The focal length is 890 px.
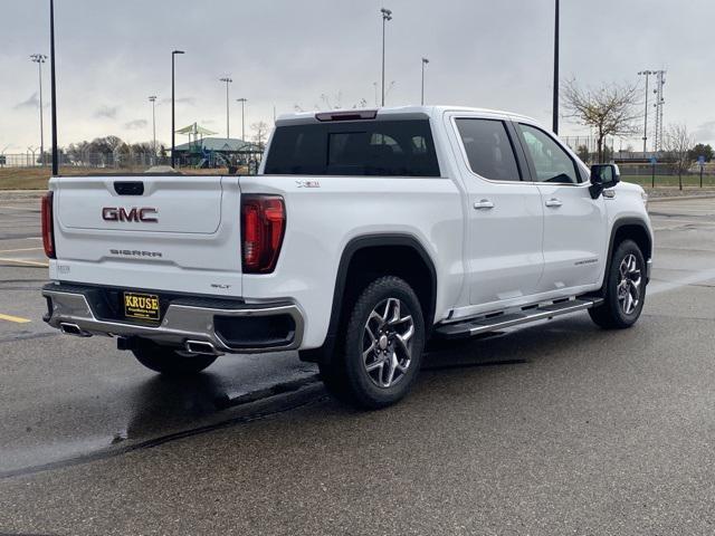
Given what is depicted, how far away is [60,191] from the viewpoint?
220 inches

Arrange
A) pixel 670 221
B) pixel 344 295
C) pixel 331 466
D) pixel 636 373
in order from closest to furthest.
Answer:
1. pixel 331 466
2. pixel 344 295
3. pixel 636 373
4. pixel 670 221

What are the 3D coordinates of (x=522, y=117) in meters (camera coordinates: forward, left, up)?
(7.17, -1.33, 1.22)

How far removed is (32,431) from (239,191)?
1898mm

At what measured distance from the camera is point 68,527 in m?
3.79

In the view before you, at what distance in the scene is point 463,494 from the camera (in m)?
4.17

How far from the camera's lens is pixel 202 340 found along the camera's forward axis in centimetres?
482

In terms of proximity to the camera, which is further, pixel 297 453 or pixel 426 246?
pixel 426 246

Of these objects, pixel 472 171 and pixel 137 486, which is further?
pixel 472 171

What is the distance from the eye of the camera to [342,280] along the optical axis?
5.14 meters

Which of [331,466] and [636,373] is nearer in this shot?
[331,466]

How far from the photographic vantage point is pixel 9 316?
8875mm

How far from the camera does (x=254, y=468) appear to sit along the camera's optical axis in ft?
14.9

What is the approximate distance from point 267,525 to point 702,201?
127ft

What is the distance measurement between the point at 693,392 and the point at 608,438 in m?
1.36

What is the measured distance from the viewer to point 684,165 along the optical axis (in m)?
71.8

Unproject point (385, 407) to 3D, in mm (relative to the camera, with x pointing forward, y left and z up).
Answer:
(5609, -181, -882)

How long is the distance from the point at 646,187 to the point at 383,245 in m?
51.4

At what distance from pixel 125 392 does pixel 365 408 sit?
5.65ft

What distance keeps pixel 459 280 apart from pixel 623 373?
1563 mm

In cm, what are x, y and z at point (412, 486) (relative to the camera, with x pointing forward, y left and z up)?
(427, -27, -105)

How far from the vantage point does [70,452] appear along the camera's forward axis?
478 cm

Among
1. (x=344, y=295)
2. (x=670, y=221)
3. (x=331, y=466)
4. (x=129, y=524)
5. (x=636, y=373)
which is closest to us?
(x=129, y=524)
